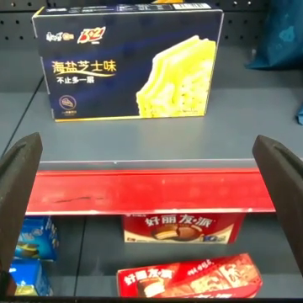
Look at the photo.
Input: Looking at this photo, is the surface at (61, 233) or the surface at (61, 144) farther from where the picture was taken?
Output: The surface at (61, 233)
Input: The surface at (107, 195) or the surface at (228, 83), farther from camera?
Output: The surface at (228, 83)
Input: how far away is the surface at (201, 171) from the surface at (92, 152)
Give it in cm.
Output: 10.0 cm
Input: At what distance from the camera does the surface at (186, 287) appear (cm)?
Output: 46.2 cm
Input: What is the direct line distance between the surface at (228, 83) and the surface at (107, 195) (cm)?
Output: 23.5 cm
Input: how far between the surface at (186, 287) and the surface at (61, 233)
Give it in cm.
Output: 33.9 cm
